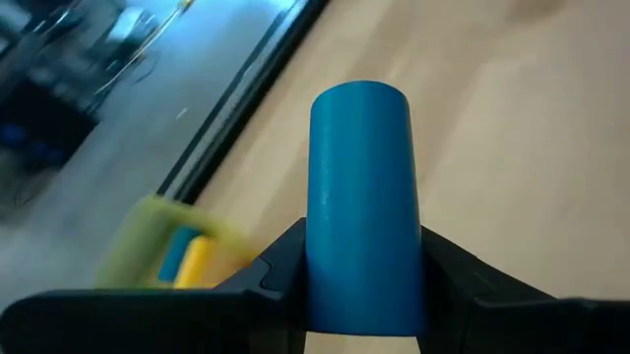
To pick up the blue cylinder at (364, 252), how wide is it across?
About 0.029 metres.
Let me know the length of the blue cylinder at (364, 252).
About 0.066 metres.
How much distance separates the camera from the blue cylinder at (364, 252)?
About 0.074 metres.
